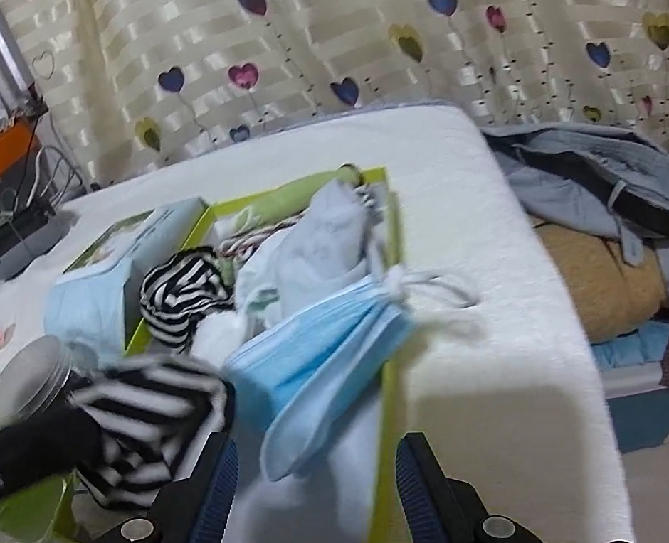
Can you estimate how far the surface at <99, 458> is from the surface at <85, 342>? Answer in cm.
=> approximately 15cm
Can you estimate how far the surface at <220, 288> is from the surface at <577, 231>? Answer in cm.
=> approximately 47cm
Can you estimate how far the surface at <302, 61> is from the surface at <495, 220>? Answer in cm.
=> approximately 53cm
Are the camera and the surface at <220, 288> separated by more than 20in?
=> no
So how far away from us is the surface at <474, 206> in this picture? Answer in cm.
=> approximately 31cm
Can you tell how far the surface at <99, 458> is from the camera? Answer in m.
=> approximately 0.12m
